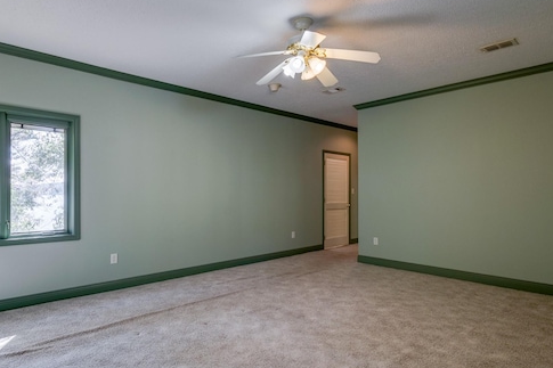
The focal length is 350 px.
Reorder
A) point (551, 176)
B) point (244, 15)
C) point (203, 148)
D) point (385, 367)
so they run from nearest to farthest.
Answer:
point (385, 367), point (244, 15), point (551, 176), point (203, 148)

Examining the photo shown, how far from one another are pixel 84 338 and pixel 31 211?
1.70m

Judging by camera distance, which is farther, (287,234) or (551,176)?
(287,234)

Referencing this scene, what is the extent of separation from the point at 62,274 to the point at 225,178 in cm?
249

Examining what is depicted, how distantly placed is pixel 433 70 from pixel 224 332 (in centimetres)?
378

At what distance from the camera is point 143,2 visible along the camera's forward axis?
8.85 feet

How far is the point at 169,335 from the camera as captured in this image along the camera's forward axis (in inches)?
114

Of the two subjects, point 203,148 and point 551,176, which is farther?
point 203,148

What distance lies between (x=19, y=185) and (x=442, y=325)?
443 centimetres

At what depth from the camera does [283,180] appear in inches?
247

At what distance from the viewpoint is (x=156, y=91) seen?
15.1ft

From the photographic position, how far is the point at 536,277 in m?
4.12

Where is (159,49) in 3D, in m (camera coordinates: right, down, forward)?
(-1.21, -1.38, 3.57)

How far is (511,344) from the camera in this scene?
272 centimetres

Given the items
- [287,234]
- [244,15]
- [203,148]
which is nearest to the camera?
[244,15]

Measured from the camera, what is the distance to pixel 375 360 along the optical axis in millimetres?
2458

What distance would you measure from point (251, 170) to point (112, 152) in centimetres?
222

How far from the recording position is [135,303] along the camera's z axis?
3.68 m

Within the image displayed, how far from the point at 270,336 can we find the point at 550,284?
3427 mm

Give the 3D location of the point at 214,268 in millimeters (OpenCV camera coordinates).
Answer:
(-932, 1277, 5190)

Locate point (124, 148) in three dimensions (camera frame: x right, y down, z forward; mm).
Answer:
(-1895, -439, 4304)

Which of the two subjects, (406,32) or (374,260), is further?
(374,260)

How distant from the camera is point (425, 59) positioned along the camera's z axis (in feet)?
12.8
